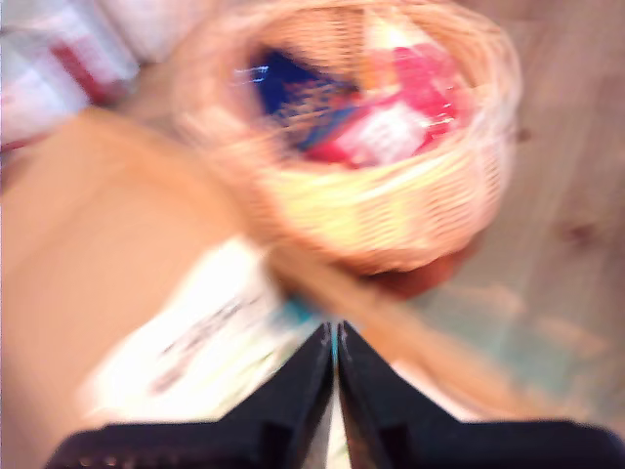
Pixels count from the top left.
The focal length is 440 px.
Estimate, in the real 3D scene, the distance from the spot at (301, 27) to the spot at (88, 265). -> 253 mm
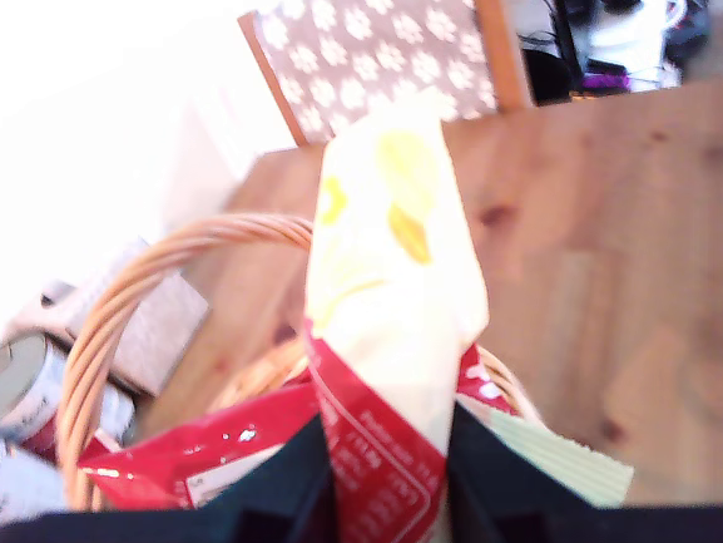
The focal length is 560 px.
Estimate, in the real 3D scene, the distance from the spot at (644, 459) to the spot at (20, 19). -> 657 mm
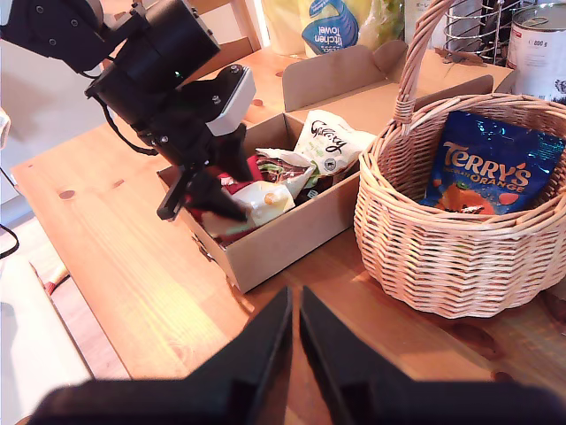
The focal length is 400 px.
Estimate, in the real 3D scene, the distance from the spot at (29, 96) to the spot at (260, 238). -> 1736 mm
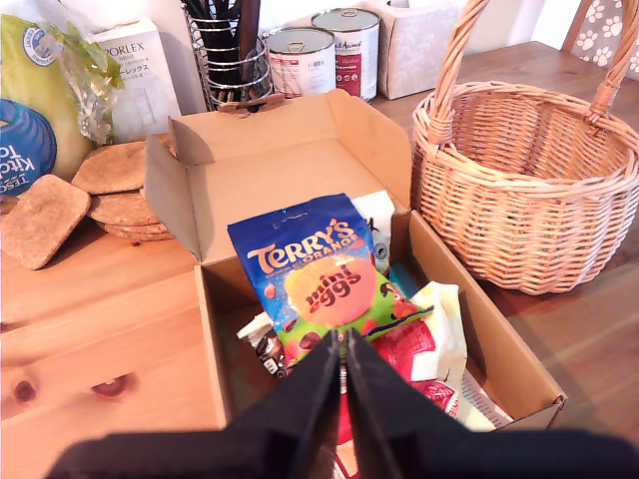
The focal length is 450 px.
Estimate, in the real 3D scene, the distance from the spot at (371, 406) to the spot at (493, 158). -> 494 mm
